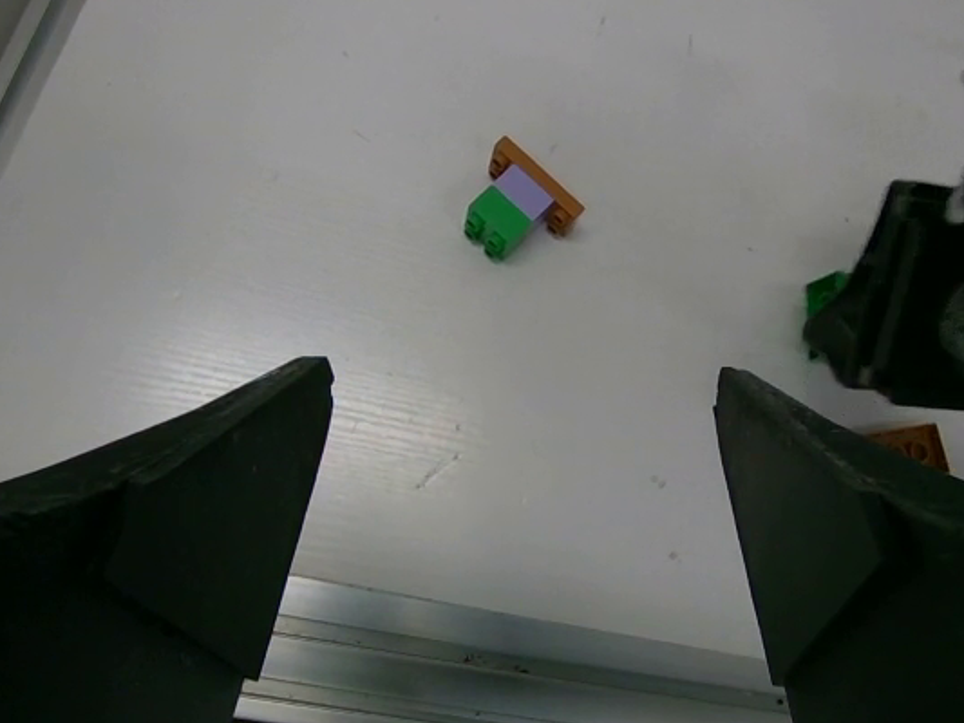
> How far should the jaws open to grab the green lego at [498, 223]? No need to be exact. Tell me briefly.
Roughly 3 centimetres.
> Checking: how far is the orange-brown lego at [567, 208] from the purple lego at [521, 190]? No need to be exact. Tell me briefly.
It's about 3 centimetres.
